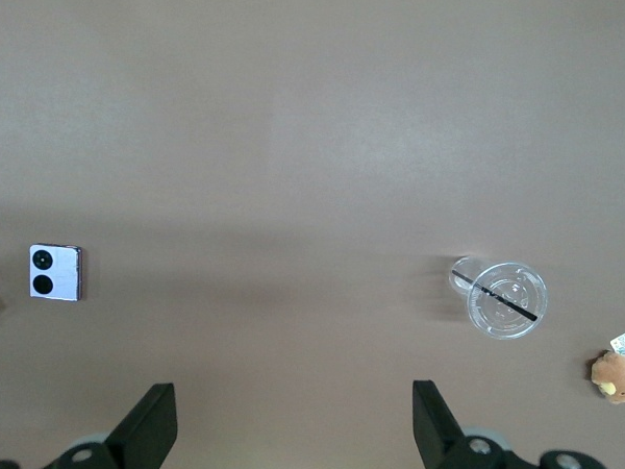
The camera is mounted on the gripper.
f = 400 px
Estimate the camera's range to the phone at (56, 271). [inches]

Approximately 24.8 inches.

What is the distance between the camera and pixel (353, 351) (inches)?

Approximately 25.5 inches.

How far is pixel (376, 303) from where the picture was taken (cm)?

Roughly 63.5 centimetres.

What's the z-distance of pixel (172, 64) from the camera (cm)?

About 59.9 centimetres from the camera.

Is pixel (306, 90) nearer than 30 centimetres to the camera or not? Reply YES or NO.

NO

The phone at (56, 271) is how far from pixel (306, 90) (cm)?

approx 47.5 centimetres

